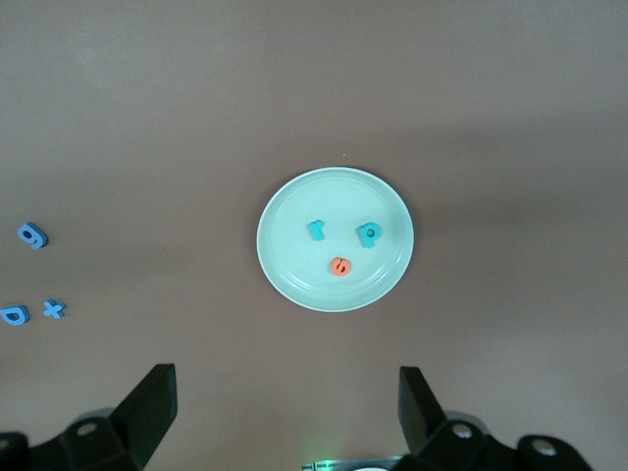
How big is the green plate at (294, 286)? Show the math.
Actual span ≈ 19.8 cm
Edge pixels: (256, 239), (414, 239)
Span in pixels = 414 - 256 = 158 px
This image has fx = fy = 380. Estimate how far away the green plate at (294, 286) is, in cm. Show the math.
Distance = focal length * actual span / span in pixels = 380 * 19.8 / 158 = 47.6 cm
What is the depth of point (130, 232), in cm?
49.9
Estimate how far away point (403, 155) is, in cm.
46.1
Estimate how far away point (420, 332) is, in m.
0.554
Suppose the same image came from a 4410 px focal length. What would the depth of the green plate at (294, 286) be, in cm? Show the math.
Distance = focal length * actual span / span in pixels = 4410 * 19.8 / 158 = 552.6 cm
